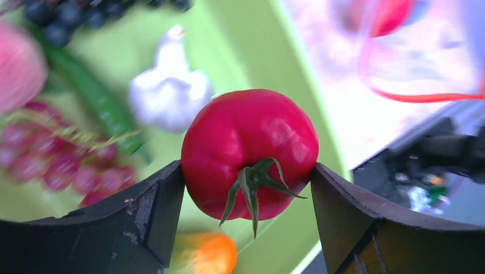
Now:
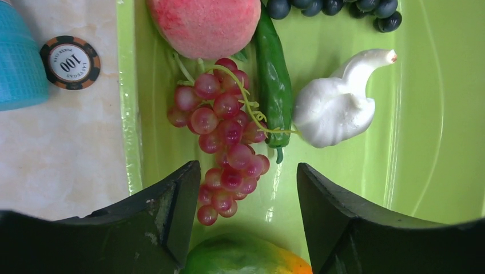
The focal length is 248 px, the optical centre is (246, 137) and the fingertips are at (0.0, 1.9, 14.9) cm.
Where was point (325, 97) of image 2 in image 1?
[150, 90]
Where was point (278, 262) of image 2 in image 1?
[183, 247]
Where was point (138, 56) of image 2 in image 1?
out of view
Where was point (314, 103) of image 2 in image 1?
[143, 100]
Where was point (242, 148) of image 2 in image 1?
[83, 172]
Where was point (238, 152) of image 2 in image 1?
[79, 178]
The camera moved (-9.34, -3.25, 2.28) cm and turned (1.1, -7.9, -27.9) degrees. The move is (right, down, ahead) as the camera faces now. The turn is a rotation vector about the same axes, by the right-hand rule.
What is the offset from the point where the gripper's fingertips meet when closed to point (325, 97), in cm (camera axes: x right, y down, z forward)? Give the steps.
Same point in image 1: (150, 90)
Lens distortion: small
Without the rotation = (150, 90) rotated by (-1.1, 7.9, 27.9) degrees = (217, 66)
Shift in x = 217 − 325 = -108 px
Pixels from centre = 217 − 246 = -29 px
Depth = (focal length × move right − pixels from centre × move ahead) ÷ shift = (248 × (-9.34) − (-29) × 2.28) ÷ (-108) = (-2316.32 − (-66.12)) ÷ (-108) = -2250.2 ÷ (-108) = 20.8 cm
Right of the camera = (x − centre x) × depth ÷ focal length = (325 − 246) × 20.8 ÷ 248 = 6.6 cm
Down from the camera = (y − centre y) × depth ÷ focal length = (97 − 137) × 20.8 ÷ 248 = -3.4 cm
Offset = (right, down, depth) − fingertips = (6.6, -3.4, 20.8) − (0.0, 1.9, 14.9) = (6.6, -5.3, 5.9) cm
Would the fingertips close on that exact spot? no
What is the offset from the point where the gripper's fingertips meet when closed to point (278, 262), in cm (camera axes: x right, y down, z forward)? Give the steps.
Same point in image 1: (183, 247)
Lens distortion: small
Without the rotation = (183, 247) rotated by (-1.1, 7.9, 27.9) degrees = (173, 215)
Shift in x = 173 − 278 = -105 px
Pixels from centre = 173 − 246 = -73 px
Depth = (focal length × move right − pixels from centre × move ahead) ÷ shift = (248 × (-9.34) − (-73) × 2.28) ÷ (-105) = (-2316.32 − (-166.44)) ÷ (-105) = -2149.88 ÷ (-105) = 20.5 cm
Right of the camera ≈ 2.7 cm
Down from the camera ≈ 10.5 cm
Offset = (right, down, depth) − fingertips = (2.7, 10.5, 20.5) − (0.0, 1.9, 14.9) = (2.7, 8.6, 5.6) cm
Would the fingertips close on that exact spot? no
